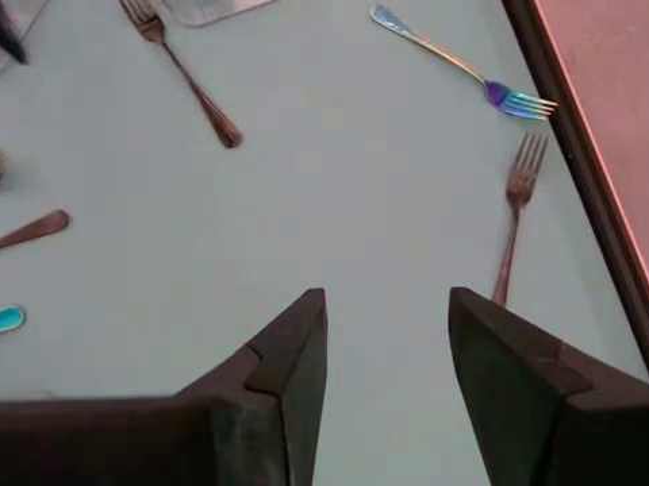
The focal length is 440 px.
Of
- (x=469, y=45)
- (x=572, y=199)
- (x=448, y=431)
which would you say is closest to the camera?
(x=448, y=431)

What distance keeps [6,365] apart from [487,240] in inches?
17.21

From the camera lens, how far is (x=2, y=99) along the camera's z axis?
1.434 ft

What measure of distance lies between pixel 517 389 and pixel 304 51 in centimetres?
43.1

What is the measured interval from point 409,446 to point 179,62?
41.6 centimetres

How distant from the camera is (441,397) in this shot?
37.2cm

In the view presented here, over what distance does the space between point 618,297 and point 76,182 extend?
0.508 m

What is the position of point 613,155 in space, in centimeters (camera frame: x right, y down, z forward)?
(86.8, -26.2, 127.4)

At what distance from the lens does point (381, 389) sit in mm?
375

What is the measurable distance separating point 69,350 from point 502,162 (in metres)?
0.426

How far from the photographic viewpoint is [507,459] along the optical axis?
2.89 inches

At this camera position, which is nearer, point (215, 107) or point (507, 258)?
point (507, 258)

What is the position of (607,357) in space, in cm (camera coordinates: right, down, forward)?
(24.8, 10.0, 37.2)

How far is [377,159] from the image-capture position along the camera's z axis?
41.5 cm

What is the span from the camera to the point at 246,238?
15.87 inches

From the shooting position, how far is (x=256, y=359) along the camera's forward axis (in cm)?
7.1

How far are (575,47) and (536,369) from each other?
5.326 ft

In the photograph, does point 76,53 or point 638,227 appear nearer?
point 76,53

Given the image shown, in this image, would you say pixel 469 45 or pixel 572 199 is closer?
pixel 572 199

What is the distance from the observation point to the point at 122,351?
38.6 cm

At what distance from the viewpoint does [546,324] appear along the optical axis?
380mm

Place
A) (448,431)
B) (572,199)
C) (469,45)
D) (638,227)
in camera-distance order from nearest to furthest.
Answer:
(448,431) < (572,199) < (469,45) < (638,227)

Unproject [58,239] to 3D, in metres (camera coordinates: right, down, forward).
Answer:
(-0.241, -0.003, 0.407)
